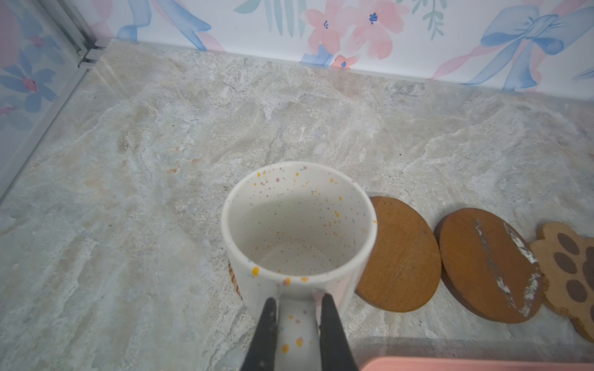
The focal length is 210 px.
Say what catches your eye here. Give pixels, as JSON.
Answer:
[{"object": "speckled cream-white cup", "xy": [299, 231]}]

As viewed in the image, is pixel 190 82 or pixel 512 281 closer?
pixel 512 281

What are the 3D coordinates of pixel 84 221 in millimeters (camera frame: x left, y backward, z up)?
(209, -208, -30)

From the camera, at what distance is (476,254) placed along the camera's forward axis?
21.9 centimetres

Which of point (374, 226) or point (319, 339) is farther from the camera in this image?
point (374, 226)

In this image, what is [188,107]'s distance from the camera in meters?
0.274

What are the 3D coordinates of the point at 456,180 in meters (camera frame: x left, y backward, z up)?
(-0.210, -0.266, 0.010)

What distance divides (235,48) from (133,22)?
0.502 feet

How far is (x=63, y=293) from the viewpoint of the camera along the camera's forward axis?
0.183 m

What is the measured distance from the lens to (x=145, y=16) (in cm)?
31.1

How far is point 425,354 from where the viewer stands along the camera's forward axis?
0.619 feet

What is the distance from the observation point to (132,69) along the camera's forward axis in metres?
0.292

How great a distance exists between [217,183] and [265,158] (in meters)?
0.062

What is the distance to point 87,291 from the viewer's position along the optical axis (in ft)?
0.608

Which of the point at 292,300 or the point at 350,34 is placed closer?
the point at 292,300

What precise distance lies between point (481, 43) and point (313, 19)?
0.856 ft

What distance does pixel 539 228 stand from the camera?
0.813 ft

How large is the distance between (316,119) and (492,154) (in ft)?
0.823
